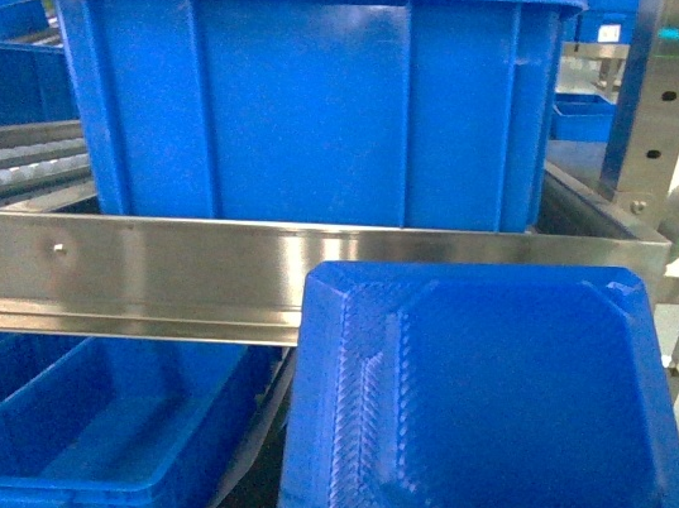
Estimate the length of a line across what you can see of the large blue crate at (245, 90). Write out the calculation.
True size: about 30.9 cm
Edge pixels: (75, 83), (549, 105)
Apparent size = sqrt((549 - 75)^2 + (105 - 83)^2) = 475 px
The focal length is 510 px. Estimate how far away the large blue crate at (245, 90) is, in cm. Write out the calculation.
Distance = focal length * true size / apparent size = 510 * 30.9 / 475 = 33.2 cm
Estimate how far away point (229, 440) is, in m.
0.895
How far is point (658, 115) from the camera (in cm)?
43.2
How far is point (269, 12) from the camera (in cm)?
30.6
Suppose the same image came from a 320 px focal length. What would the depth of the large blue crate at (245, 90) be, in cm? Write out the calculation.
Distance = focal length * true size / apparent size = 320 * 30.9 / 475 = 20.8 cm
